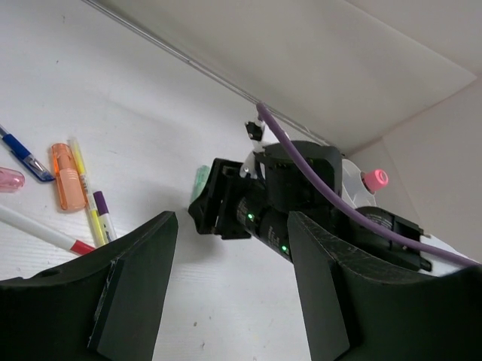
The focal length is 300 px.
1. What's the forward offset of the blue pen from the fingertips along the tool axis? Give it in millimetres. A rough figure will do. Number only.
145
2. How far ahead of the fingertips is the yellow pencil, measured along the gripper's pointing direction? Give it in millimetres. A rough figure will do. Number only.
107
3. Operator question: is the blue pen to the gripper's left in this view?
Yes.
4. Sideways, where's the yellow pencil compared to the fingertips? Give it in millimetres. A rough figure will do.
left 168
